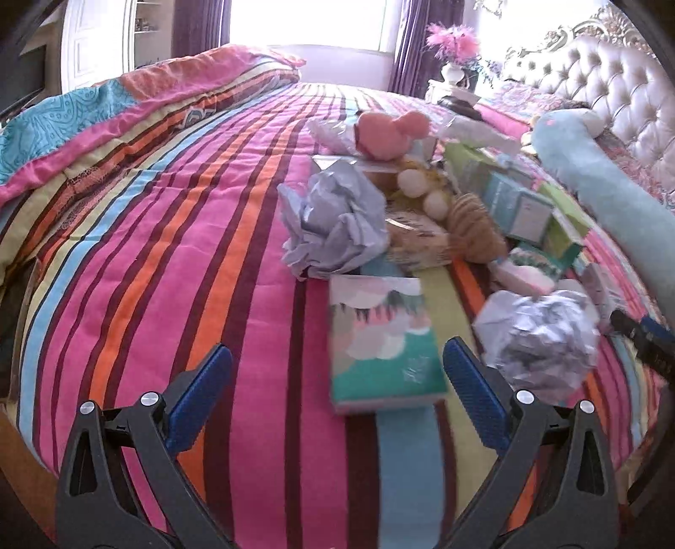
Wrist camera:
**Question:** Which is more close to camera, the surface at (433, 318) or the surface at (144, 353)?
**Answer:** The surface at (144, 353)

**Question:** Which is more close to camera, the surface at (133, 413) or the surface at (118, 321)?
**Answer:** The surface at (133, 413)

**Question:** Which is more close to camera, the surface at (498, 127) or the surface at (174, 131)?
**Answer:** The surface at (174, 131)

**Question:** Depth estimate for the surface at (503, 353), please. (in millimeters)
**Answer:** ~108 millimeters

